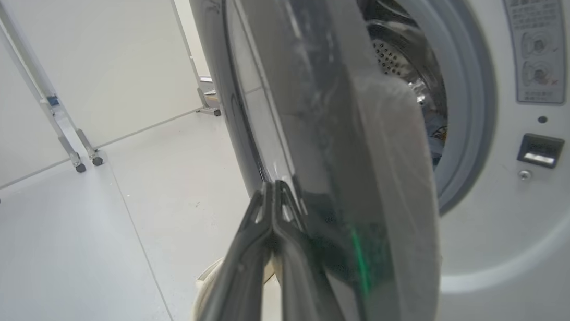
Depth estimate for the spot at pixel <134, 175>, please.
126.2 cm.
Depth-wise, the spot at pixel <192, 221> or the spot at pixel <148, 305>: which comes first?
The spot at pixel <148, 305>.
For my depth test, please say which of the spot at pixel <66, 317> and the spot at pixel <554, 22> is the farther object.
The spot at pixel <66, 317>.
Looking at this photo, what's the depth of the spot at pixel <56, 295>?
71.2 cm.
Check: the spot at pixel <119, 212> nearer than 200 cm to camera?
Yep.
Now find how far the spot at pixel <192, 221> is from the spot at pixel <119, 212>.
38.1 cm.
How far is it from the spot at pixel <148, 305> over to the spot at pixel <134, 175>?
79.1 cm.
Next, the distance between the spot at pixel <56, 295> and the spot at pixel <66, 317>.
11.4 cm.
